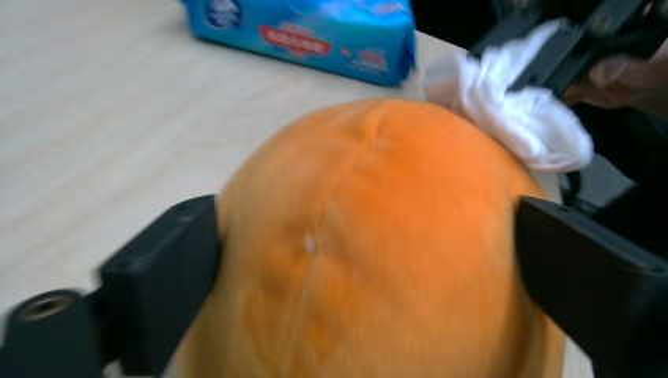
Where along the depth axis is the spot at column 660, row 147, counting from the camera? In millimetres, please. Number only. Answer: 299
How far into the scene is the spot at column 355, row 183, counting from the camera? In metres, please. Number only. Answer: 0.097
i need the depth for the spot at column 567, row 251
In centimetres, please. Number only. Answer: 7.3
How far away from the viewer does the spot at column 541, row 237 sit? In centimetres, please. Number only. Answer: 8.1
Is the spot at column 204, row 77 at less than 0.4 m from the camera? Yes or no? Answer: Yes.
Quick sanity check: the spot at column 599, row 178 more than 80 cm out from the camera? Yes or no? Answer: Yes.
